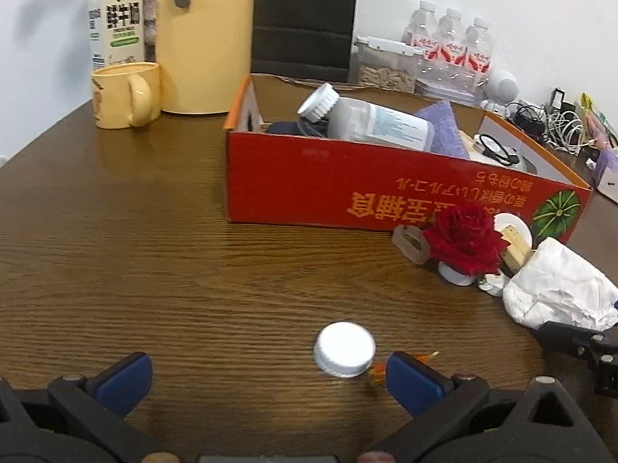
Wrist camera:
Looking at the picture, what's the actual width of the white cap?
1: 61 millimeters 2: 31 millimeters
2
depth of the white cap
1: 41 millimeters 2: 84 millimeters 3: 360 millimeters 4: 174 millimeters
4
